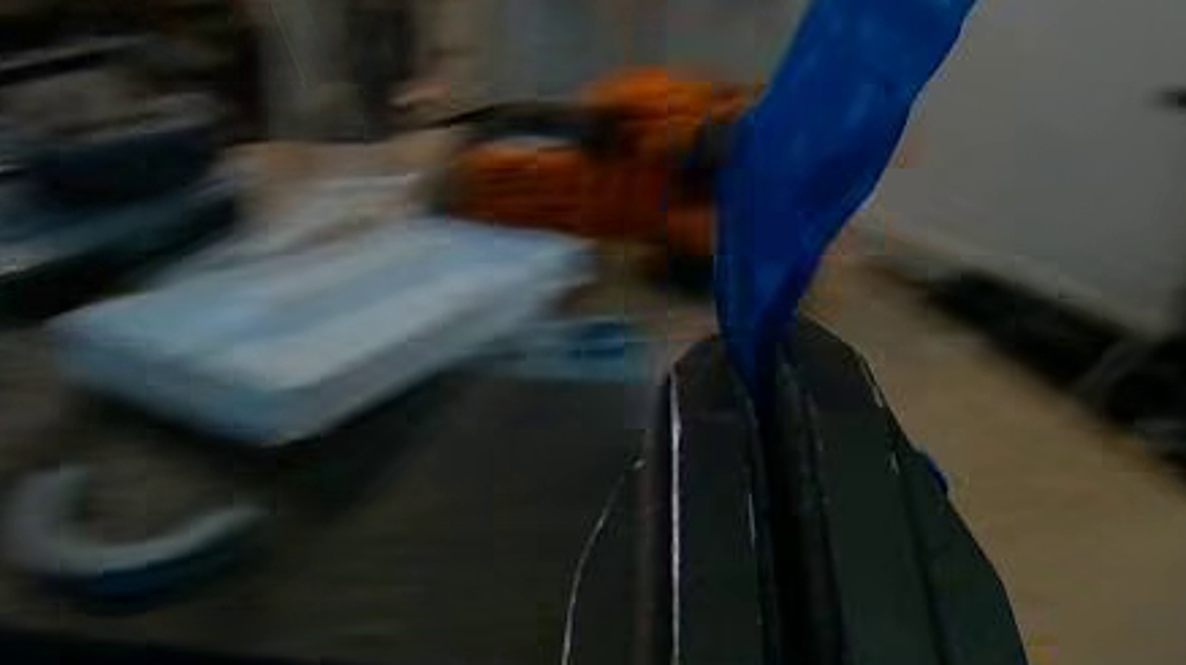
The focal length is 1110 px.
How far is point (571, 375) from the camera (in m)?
0.414
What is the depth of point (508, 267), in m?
0.474
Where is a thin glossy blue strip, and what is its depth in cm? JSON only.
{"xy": [845, 93], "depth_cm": 8.7}
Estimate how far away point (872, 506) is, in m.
0.076
